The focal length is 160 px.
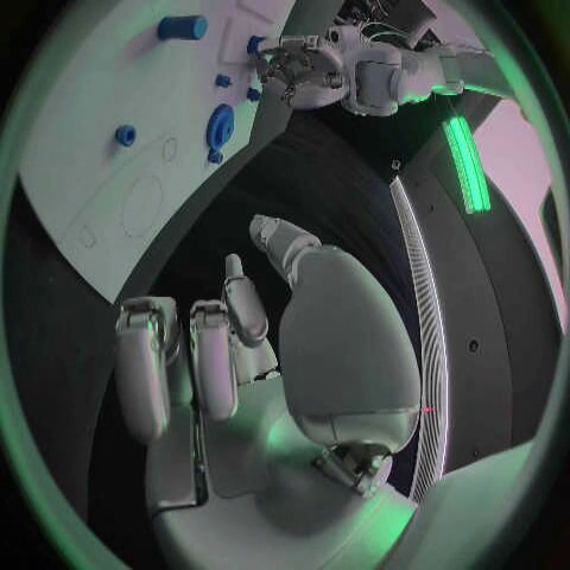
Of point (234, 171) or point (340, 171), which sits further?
point (340, 171)

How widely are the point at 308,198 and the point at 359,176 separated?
1.242 metres

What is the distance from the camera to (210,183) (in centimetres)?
27.8

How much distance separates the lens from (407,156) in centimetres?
201.9

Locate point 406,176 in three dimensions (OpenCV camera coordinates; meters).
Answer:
(2.227, -1.532, 2.055)

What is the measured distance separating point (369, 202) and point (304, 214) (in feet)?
3.556

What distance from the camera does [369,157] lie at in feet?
7.753

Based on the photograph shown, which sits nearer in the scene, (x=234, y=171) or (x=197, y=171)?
(x=197, y=171)

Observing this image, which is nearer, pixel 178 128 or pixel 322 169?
pixel 178 128

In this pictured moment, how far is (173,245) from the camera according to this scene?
24.7cm

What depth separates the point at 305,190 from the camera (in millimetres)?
1068

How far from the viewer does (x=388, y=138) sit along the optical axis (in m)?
2.009

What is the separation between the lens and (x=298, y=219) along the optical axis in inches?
36.21

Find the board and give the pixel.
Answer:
(95, 156)

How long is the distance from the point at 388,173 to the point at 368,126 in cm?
82.6

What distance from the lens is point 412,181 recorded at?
73.74 inches

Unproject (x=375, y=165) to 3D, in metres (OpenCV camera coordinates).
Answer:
(1.817, -1.813, 2.409)

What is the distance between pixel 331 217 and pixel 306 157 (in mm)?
614
